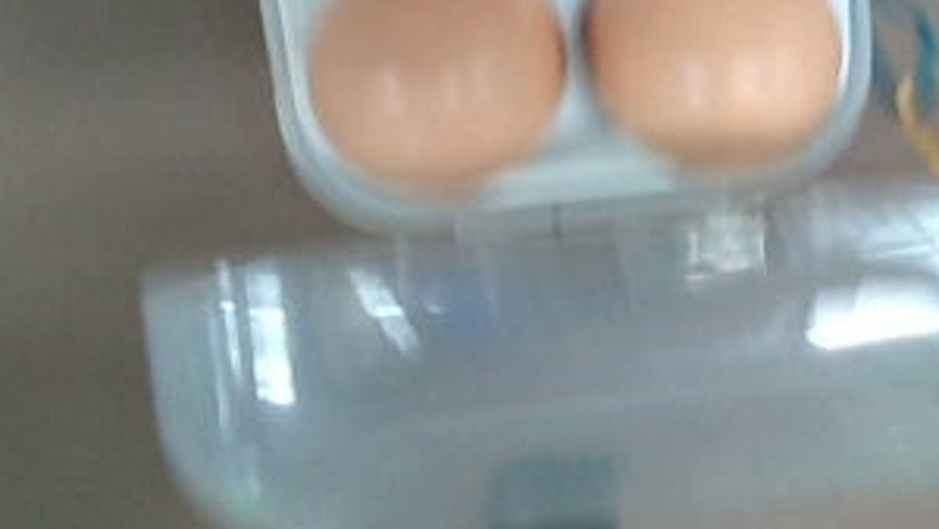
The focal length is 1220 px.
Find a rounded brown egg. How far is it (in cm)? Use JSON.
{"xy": [433, 57], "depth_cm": 18.9}
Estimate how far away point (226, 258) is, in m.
0.243
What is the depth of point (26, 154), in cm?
23.3
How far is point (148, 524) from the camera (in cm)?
25.7
